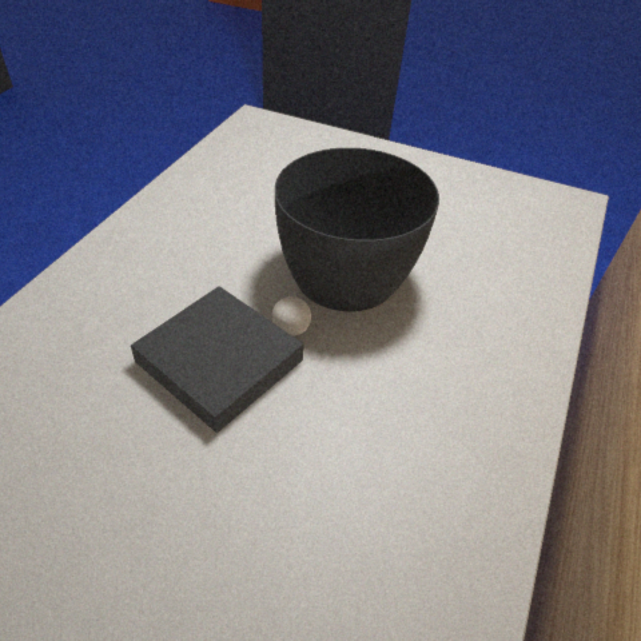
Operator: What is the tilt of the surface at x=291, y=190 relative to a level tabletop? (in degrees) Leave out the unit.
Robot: 85
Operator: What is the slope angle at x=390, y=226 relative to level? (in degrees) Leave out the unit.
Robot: 73
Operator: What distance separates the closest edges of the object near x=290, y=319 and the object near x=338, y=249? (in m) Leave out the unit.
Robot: 0.024
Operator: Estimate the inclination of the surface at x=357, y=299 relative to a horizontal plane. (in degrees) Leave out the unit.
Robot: 71
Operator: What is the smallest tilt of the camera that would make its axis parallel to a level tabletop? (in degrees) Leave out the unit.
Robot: 46
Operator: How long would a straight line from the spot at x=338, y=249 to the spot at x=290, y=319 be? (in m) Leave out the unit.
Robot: 0.122
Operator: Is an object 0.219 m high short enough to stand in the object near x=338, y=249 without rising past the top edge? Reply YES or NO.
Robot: NO
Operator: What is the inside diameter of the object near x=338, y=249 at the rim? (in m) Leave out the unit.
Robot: 0.226
